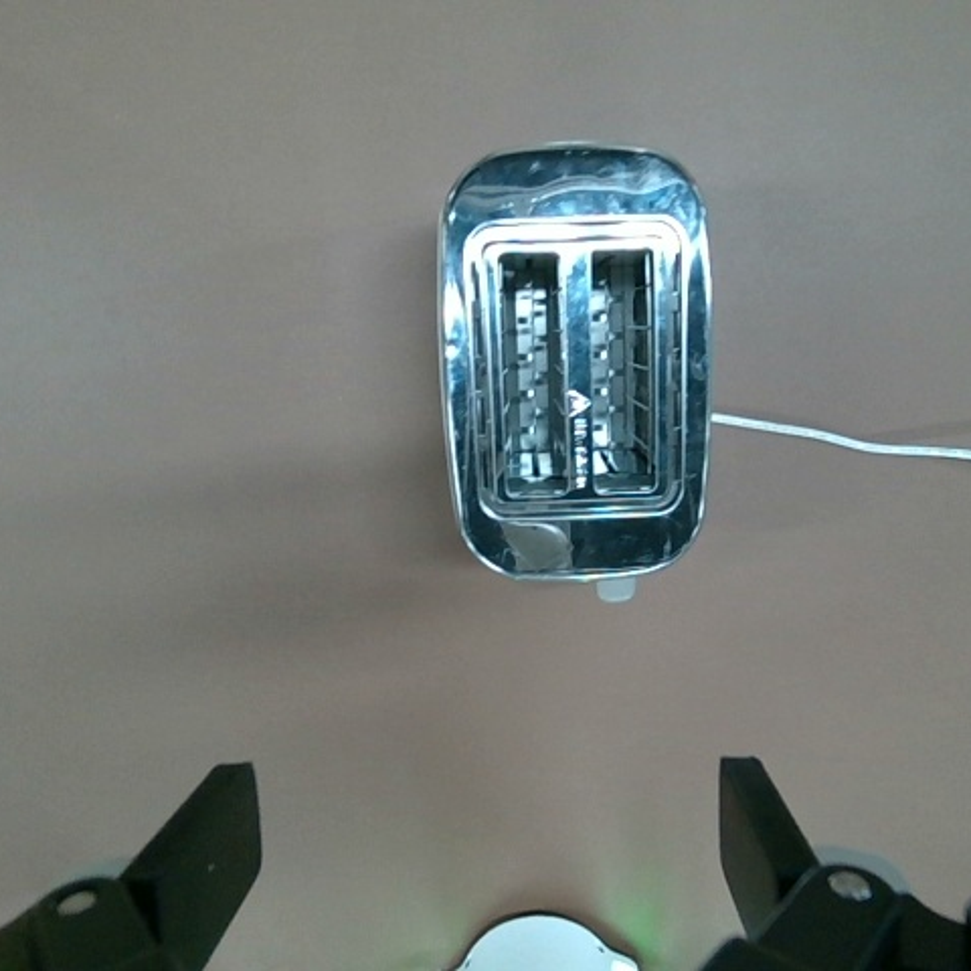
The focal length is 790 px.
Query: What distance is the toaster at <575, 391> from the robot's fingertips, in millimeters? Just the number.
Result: 312
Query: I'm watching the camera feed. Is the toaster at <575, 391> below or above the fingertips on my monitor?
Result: above
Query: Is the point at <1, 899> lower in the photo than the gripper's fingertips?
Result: yes
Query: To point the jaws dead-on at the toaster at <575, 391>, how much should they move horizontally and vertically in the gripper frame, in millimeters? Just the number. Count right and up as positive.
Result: (34, 82)
